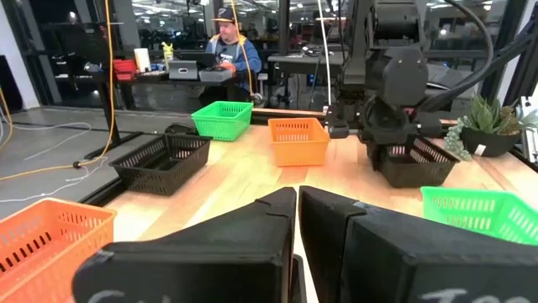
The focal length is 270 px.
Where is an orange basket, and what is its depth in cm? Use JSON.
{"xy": [298, 134], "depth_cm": 65.3}
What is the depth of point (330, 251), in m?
0.07
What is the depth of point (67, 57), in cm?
204.8
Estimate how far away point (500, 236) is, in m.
0.34
